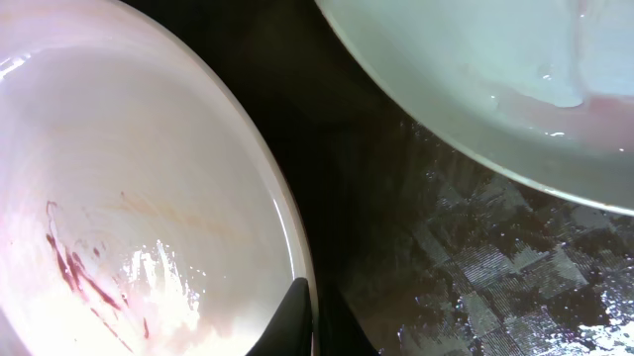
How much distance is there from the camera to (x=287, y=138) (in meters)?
0.102

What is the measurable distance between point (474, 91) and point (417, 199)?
3.3cm

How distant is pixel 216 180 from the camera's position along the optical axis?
0.339ft

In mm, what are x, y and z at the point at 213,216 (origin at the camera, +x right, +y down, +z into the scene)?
(-33, 13, 106)

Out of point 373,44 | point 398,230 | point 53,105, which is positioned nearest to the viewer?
point 373,44

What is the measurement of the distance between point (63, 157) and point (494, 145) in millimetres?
146

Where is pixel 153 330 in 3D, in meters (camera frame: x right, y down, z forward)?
(-0.061, 0.058, 0.120)

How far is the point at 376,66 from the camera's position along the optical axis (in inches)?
2.88

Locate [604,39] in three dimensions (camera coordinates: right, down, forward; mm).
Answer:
(68, -32, 75)

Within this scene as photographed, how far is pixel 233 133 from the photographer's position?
0.099 meters

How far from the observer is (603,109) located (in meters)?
0.078

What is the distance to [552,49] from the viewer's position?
0.253 ft

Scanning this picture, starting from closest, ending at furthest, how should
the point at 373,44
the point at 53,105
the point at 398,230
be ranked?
1. the point at 373,44
2. the point at 398,230
3. the point at 53,105

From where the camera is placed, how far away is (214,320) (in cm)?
11.2

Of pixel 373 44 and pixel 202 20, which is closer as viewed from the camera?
pixel 373 44

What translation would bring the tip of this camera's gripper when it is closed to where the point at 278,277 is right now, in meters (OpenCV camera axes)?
(-0.011, -0.003, 0.008)

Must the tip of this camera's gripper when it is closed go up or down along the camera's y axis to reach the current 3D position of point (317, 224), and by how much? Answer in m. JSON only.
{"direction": "up", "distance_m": 0.019}

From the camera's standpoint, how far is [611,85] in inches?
3.02

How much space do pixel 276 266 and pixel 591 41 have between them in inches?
4.02

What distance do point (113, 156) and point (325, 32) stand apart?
0.086 metres

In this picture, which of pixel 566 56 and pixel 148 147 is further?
pixel 148 147

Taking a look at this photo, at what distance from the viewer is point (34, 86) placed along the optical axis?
0.119 m

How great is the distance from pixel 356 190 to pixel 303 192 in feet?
0.056

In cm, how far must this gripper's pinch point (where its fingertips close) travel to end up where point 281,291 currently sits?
1.3

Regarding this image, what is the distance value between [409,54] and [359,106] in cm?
2.2

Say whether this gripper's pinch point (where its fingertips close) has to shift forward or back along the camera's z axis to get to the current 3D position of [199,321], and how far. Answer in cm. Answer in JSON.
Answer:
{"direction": "forward", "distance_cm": 1.9}
